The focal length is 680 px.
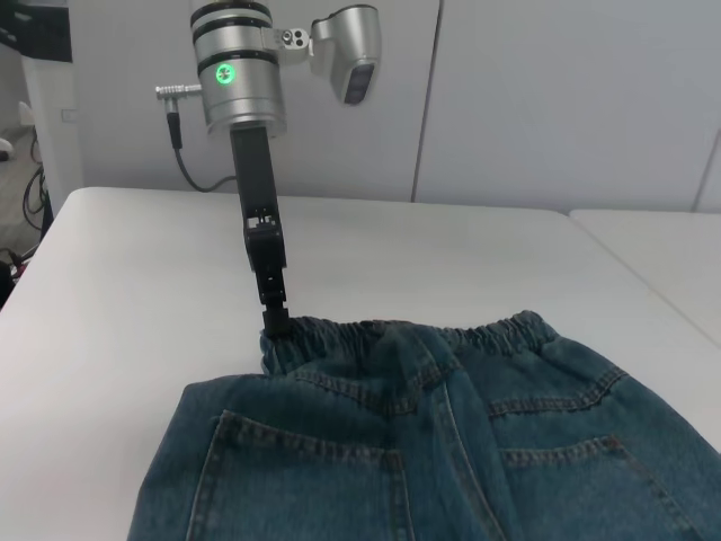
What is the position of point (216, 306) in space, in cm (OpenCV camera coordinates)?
(-12.2, 2.8, 55.2)

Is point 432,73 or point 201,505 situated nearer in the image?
point 201,505

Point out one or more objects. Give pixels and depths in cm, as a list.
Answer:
- waistband (428, 334): 48.5 cm

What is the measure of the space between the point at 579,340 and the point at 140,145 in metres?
0.501

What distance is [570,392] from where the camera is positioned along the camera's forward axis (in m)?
0.487

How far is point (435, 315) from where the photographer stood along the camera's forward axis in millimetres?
577

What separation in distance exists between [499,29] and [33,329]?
54.2cm

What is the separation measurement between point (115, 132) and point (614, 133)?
1.869 ft

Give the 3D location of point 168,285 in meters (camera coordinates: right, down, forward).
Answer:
(-0.167, 0.012, 0.575)

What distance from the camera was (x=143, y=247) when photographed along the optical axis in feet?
2.081

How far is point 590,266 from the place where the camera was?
707mm

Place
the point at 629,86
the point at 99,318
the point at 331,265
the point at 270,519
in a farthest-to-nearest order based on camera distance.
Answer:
the point at 629,86
the point at 331,265
the point at 99,318
the point at 270,519

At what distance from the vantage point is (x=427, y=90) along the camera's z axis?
2.481ft

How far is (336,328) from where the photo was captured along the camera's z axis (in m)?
0.508

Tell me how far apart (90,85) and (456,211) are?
1.388 feet

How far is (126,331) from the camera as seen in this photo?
0.506 meters

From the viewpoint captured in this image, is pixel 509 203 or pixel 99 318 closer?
pixel 99 318

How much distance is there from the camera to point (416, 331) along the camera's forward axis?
48.5 cm
